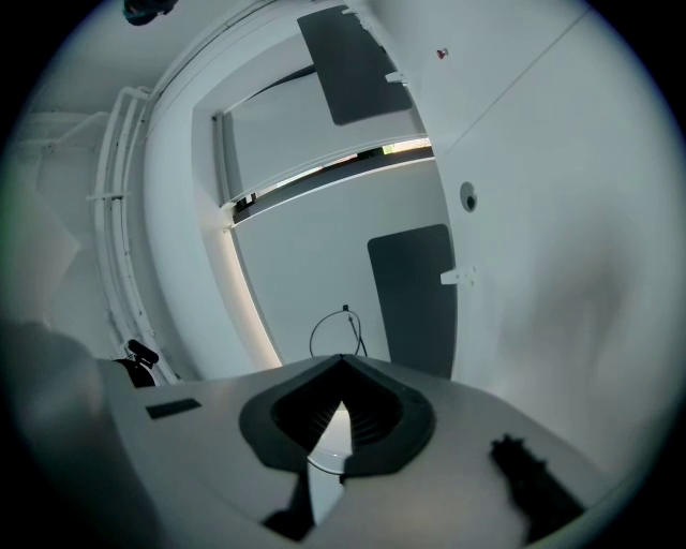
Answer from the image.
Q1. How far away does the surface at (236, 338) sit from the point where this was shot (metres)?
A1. Somewhere near 0.767 m.

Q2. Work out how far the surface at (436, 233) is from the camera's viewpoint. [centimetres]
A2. The surface at (436, 233) sits about 41.4 cm away.

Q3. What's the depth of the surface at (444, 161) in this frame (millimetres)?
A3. 331 mm from the camera.

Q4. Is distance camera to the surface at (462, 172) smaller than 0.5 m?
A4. Yep.

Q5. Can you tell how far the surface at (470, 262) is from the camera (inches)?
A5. Around 14.0 in.

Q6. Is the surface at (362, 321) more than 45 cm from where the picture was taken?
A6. Yep.

